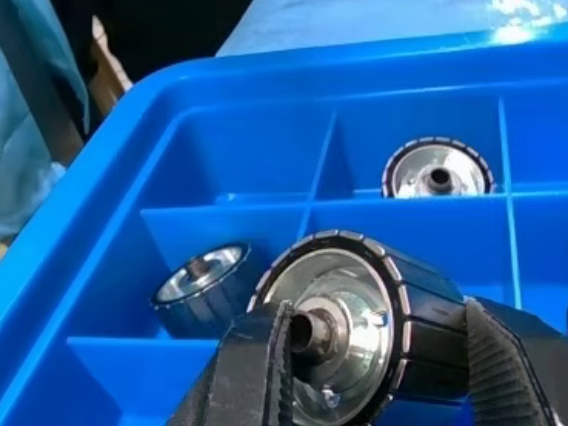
Operator: The spot at pixel 23,180 and the spot at pixel 46,242: which of them is farther from the lens? Use a full sentence.
Robot: Of the spot at pixel 23,180 and the spot at pixel 46,242, the one sitting further away is the spot at pixel 23,180.
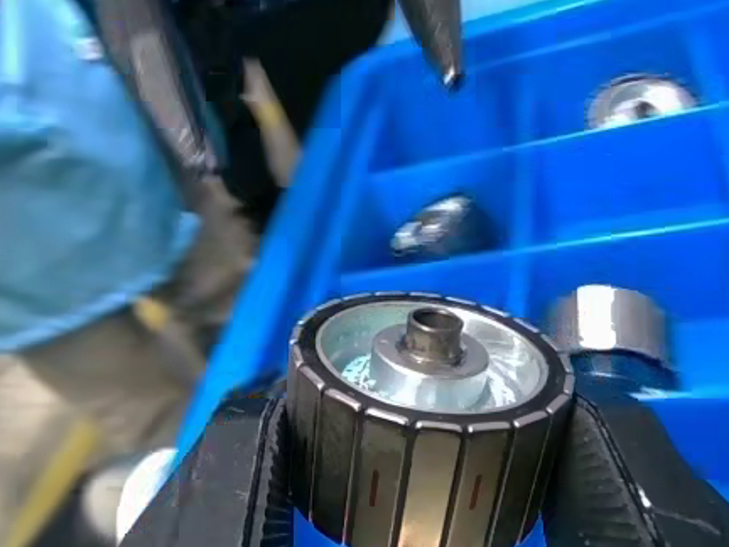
Operator: The spot at pixel 454,385 and the spot at pixel 598,119: which of them is farther from the lens? Use a full sentence.
Robot: Of the spot at pixel 454,385 and the spot at pixel 598,119, the one sitting further away is the spot at pixel 598,119.
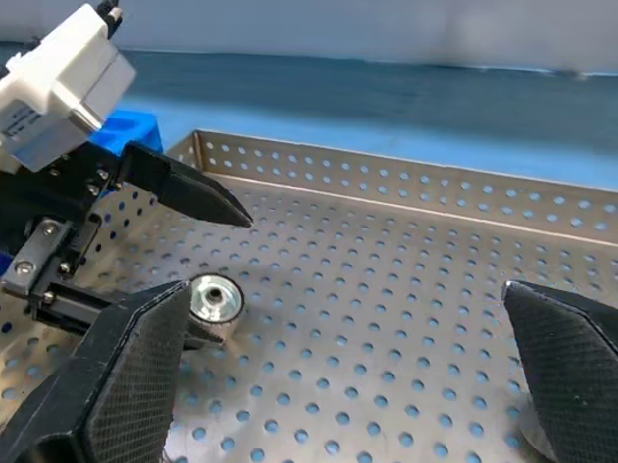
Operator: The spot at pixel 605,407 and the spot at pixel 111,12: which of them is farther from the lens? Use a full sentence.
Robot: Of the spot at pixel 605,407 and the spot at pixel 111,12, the one sitting further away is the spot at pixel 111,12.
